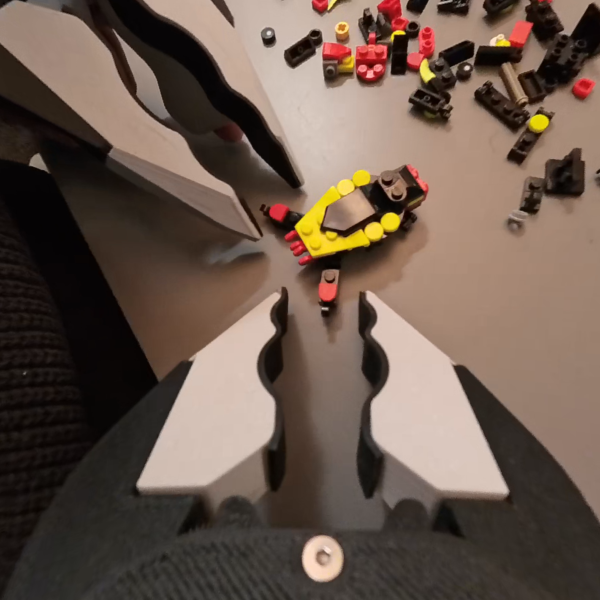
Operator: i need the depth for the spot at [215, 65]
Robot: 14 cm.
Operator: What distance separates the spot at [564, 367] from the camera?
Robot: 13 cm.
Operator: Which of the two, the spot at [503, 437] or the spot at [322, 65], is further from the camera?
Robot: The spot at [322, 65].
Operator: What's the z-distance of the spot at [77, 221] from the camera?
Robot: 20 cm.
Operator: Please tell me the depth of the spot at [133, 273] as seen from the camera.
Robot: 18 cm.
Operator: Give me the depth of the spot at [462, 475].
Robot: 6 cm.
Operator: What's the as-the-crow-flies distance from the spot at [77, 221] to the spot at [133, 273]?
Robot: 5 cm.
